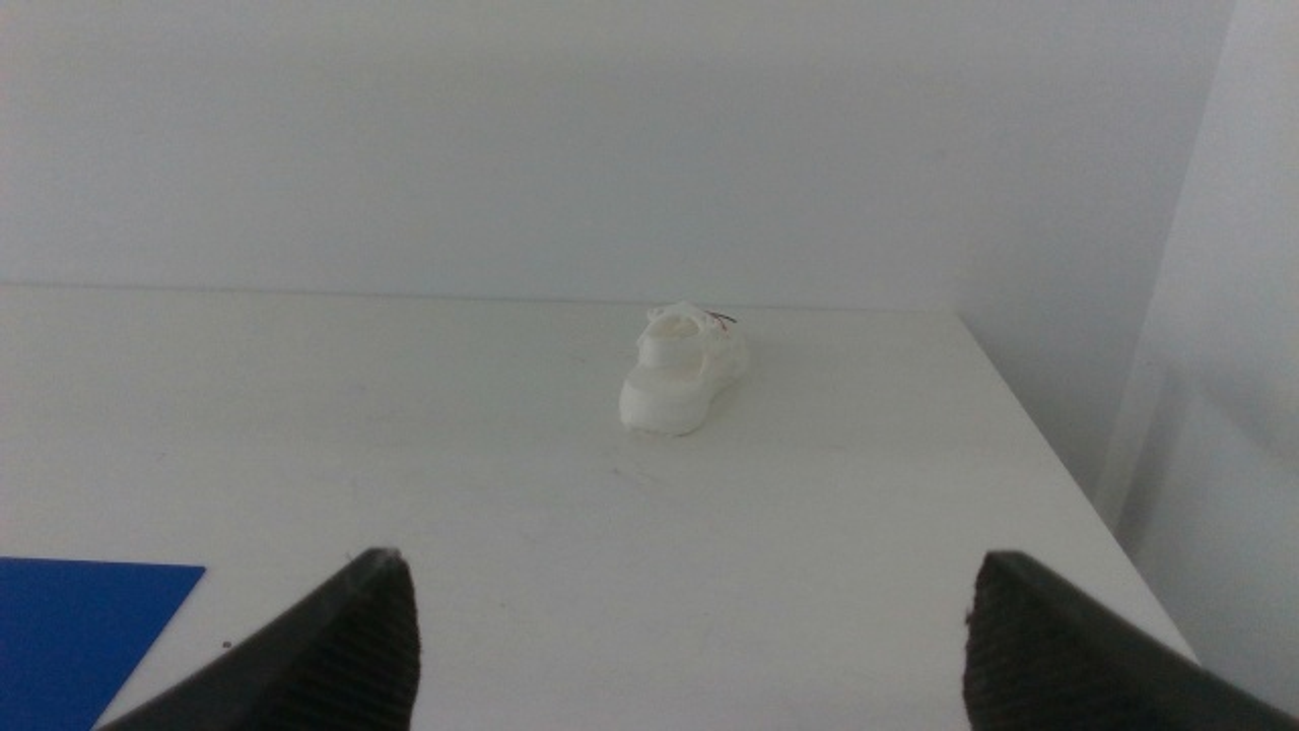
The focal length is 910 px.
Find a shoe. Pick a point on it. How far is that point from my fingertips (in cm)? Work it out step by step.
Where the fingertips would meet: pixel (692, 617), depth ≈ 11.9 cm
Shoe: pixel (680, 374), depth ≈ 48.8 cm
Forward = object depth - fingertip depth = 48.8 - 11.9 = 36.9 cm
Right of the fingertips ≈ 1.7 cm
Down from the fingertips ≈ -3.0 cm
Straight-line distance = √(forward² + right² + down²) = √(36.9² + 1.7² + (-3.0)²) = 37.1 cm
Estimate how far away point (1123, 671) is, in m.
0.087
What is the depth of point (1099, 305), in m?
0.651
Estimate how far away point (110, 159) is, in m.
0.615
